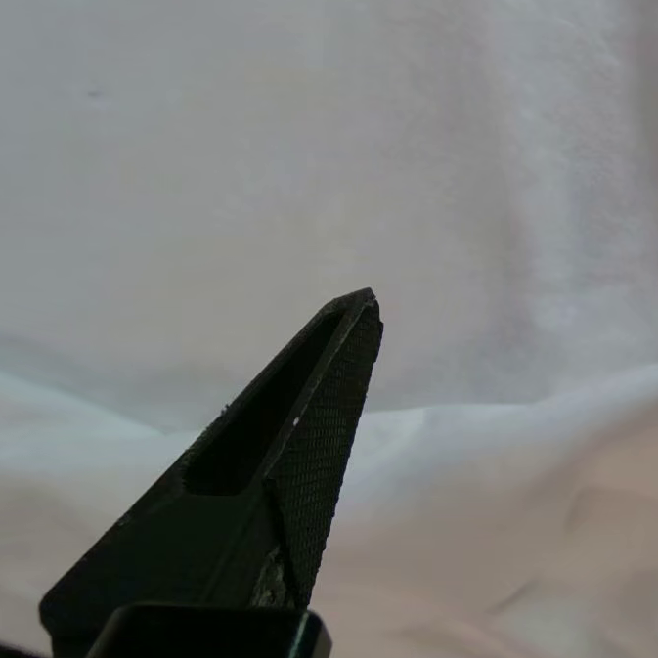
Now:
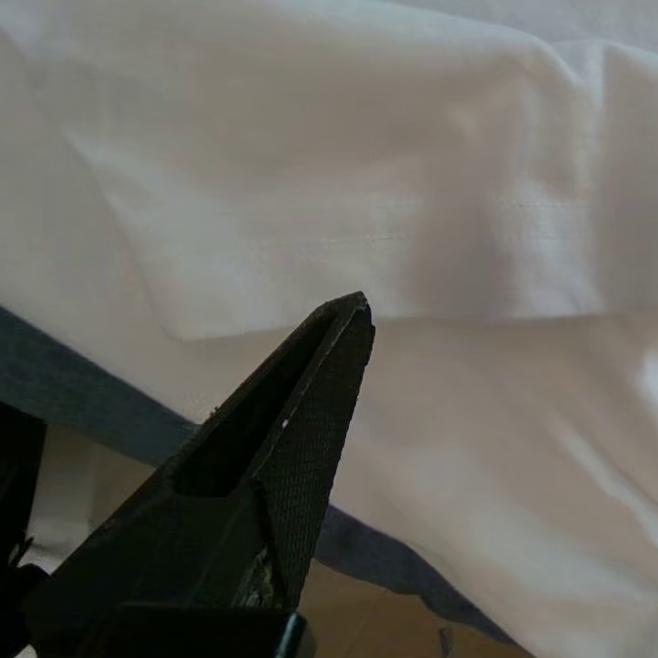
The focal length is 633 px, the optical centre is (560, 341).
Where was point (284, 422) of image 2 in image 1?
on the gripper
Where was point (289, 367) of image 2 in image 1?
on the gripper
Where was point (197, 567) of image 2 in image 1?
on the gripper
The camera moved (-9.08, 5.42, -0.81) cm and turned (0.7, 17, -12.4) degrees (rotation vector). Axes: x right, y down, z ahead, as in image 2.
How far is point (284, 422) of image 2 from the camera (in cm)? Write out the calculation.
In image 1: it moves with the camera, so can't triangulate
Estimated depth ≈ 8.4 cm
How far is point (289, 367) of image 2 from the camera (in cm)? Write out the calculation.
In image 1: it moves with the camera, so can't triangulate
Estimated depth ≈ 9.7 cm
